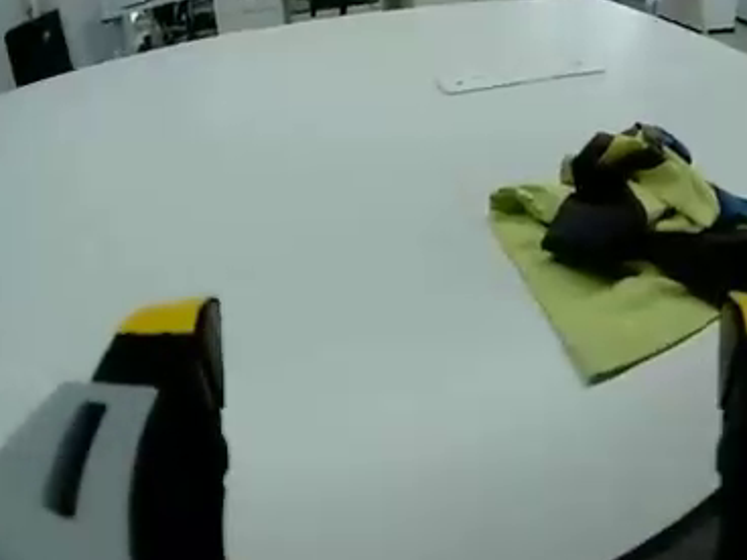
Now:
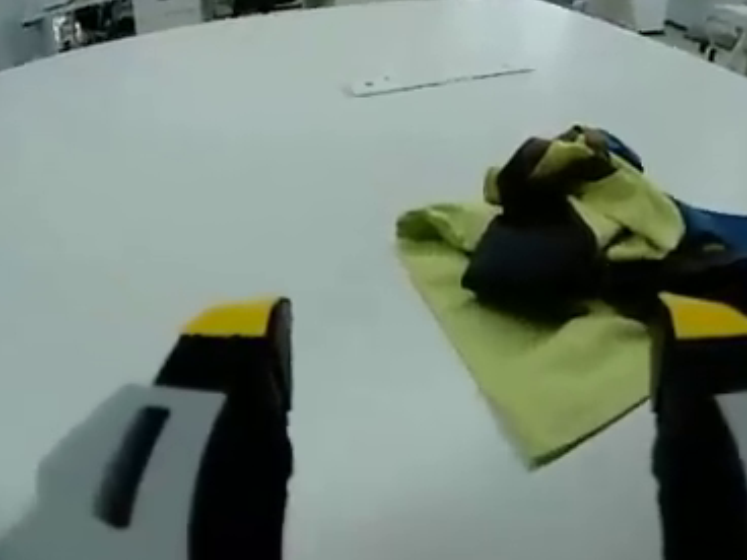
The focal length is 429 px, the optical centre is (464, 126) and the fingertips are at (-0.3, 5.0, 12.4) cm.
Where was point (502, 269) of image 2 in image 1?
[573, 235]
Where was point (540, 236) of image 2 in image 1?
[604, 211]
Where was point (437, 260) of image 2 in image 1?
[522, 229]
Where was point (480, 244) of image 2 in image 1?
[556, 216]
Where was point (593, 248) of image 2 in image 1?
[645, 222]
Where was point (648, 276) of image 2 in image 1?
[688, 247]
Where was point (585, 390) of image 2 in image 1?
[636, 328]
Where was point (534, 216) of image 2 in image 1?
[600, 195]
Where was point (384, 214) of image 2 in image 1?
[475, 194]
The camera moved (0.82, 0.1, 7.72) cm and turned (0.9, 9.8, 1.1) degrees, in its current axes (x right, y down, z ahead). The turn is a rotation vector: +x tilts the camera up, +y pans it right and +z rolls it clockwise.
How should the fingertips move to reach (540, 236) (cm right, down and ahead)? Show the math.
In image 1: (604, 211)
Lens distortion: small
Corrected for the turn = (604, 211) rotated by (-0.9, -9.8, -1.1) degrees = (528, 213)
Disparity in y = 213 - 236 = -23 px
Pixels from centre = 213 - 126 = 87 px
Depth = (focal length × move down - pixels from centre × move ahead) / disparity = (429 × 0.1 - 87 × 7.72) / (-23) = (42.9 - 671.64) / (-23) = -628.74 / (-23) = 27.3 cm
Right of the camera ≈ 5.0 cm
Down from the camera ≈ 7.3 cm
Offset = (right, down, depth) - fingertips = (5.0, 7.3, 27.3) - (-0.3, 5.0, 12.4) = (5.3, 2.3, 14.9) cm
Between the fingers? no
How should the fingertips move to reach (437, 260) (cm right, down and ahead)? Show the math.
In image 1: (522, 229)
Lens distortion: too large to triangulate
Depth by eye ≈ 28.8 cm
Right of the camera ≈ -1.9 cm
Down from the camera ≈ 9.4 cm
Offset = (right, down, depth) - fingertips = (-1.9, 9.4, 28.8) - (-0.3, 5.0, 12.4) = (-1.6, 4.4, 16.4) cm
Between the fingers? no
